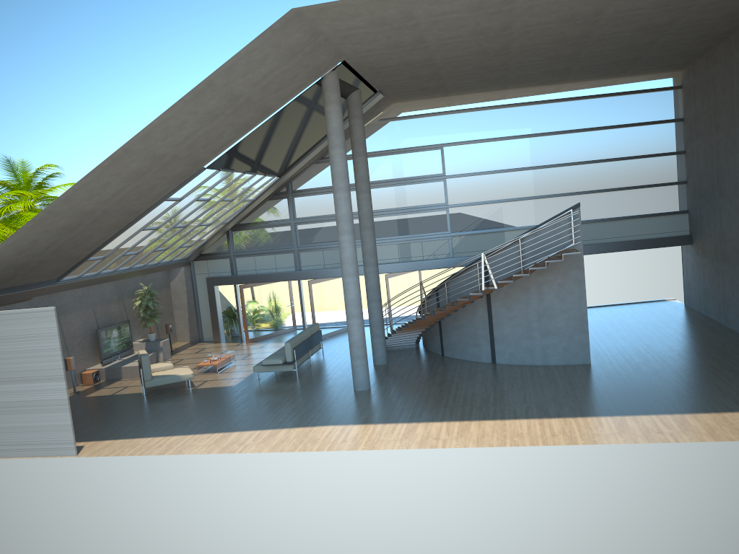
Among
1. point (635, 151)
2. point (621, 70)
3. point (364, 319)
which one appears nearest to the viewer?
point (621, 70)

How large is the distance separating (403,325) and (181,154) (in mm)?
6689

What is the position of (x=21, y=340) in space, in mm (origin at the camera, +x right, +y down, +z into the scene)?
(-6323, 1160, 11621)

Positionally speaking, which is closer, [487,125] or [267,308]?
[487,125]

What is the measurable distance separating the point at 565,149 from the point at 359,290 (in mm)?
9111

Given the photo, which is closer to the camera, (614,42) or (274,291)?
(614,42)

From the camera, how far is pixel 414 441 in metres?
10.7

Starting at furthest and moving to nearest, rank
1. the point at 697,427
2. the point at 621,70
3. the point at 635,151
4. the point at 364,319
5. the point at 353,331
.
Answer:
the point at 364,319 > the point at 635,151 > the point at 621,70 > the point at 353,331 > the point at 697,427

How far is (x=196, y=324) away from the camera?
74.0 ft

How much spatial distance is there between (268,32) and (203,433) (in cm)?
735

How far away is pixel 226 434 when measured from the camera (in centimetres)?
1204

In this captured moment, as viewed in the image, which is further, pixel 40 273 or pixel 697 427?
pixel 40 273

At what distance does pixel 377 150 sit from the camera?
65.0 feet

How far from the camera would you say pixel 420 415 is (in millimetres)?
12037

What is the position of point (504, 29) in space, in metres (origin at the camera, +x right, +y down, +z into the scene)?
(2.60, -4.78, 12.35)

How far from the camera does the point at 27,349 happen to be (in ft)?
38.1

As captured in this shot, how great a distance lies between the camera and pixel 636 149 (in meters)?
19.3

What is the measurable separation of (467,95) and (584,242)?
5.73 metres

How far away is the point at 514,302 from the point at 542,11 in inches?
249

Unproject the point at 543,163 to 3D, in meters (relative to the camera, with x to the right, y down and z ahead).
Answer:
(5.28, -3.44, 19.39)

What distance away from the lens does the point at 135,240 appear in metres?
16.1

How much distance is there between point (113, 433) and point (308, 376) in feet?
15.7

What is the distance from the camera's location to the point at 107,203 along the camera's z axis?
12722mm
